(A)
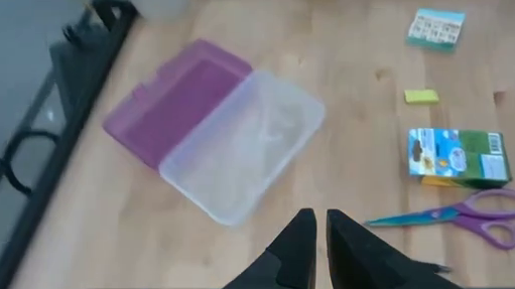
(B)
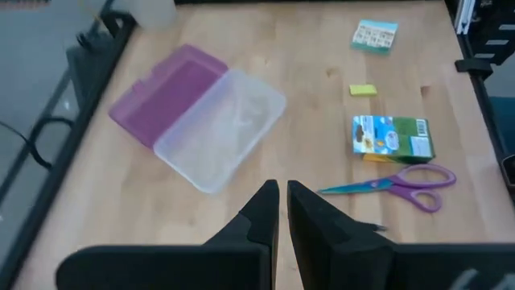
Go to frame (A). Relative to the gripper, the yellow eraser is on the right.
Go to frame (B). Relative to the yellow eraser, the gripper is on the left.
